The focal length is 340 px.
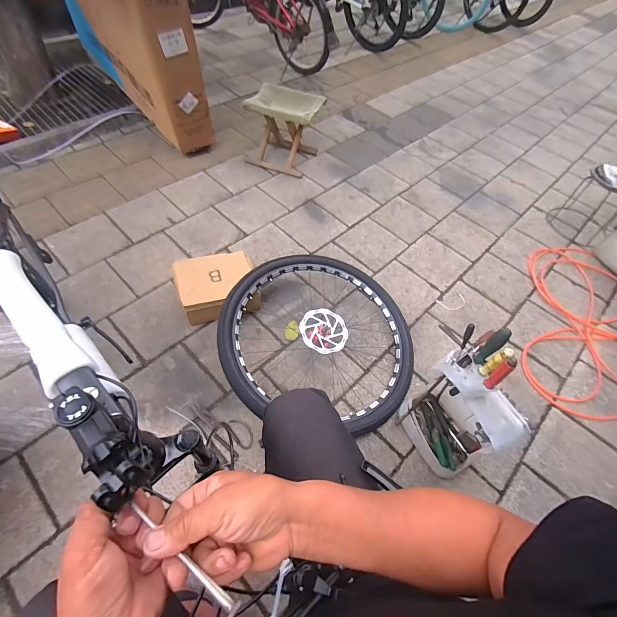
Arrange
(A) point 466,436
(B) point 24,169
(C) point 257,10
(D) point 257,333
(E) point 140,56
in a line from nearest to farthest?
(A) point 466,436 → (D) point 257,333 → (E) point 140,56 → (B) point 24,169 → (C) point 257,10

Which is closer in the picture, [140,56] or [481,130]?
[140,56]

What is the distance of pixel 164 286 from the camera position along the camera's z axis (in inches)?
49.11

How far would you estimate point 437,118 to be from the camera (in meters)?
2.17

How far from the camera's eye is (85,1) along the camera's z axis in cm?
153.9

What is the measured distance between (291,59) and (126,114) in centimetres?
119.3

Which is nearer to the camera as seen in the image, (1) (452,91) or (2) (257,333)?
(2) (257,333)

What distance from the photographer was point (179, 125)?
5.041 ft

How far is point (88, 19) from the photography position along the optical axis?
64.12 inches

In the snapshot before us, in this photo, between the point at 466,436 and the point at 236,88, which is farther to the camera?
the point at 236,88

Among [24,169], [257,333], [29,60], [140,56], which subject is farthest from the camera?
[29,60]

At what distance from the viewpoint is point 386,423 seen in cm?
102.3

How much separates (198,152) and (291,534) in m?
1.82

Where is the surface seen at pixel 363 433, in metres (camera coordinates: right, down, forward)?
(0.161, 0.369, 1.001)

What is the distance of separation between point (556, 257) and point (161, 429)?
1.71m

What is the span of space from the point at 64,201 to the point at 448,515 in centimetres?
175.4

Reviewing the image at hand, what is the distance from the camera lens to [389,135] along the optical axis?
79.86 inches

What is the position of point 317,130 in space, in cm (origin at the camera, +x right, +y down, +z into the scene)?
(5.2, -100.9, 192.2)

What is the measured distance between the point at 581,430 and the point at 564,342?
0.34 metres

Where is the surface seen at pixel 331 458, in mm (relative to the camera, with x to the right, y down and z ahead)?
(36, 236, 534)

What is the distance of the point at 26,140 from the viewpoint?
1609mm

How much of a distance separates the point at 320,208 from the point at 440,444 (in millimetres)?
1103

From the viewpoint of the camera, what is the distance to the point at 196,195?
1530 millimetres
